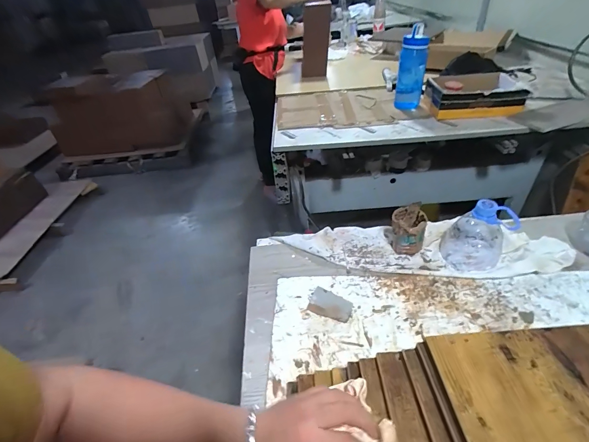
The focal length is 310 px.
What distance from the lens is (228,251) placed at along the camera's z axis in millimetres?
1935

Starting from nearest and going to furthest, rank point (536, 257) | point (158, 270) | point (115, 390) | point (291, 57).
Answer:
point (115, 390)
point (536, 257)
point (158, 270)
point (291, 57)

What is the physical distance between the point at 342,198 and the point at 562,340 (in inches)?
53.66

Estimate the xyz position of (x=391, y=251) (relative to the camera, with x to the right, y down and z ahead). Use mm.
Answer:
(196, 63, 628)

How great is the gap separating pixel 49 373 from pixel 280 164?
3.346 ft

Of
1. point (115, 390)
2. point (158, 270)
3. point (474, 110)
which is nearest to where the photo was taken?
point (115, 390)

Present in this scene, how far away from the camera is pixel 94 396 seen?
28.7 cm

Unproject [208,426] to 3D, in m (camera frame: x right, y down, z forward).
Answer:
(-0.086, 0.206, 0.311)

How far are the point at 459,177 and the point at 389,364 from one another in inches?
59.83

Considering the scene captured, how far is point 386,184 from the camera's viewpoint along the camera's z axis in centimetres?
164.6

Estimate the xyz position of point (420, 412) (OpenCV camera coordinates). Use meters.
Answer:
(0.131, 0.199, 0.322)

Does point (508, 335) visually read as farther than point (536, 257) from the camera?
No

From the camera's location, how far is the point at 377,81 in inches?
62.55

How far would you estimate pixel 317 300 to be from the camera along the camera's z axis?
20.60 inches

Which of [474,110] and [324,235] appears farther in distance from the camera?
[474,110]

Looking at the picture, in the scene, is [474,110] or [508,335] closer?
[508,335]

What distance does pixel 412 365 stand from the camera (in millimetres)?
354

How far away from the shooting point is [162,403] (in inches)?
12.32

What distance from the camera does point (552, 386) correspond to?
30.4 centimetres

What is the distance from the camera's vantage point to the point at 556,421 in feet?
0.92

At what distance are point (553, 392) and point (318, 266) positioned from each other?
389 millimetres

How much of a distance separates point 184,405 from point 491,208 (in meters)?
0.54

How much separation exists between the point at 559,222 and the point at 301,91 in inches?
50.35
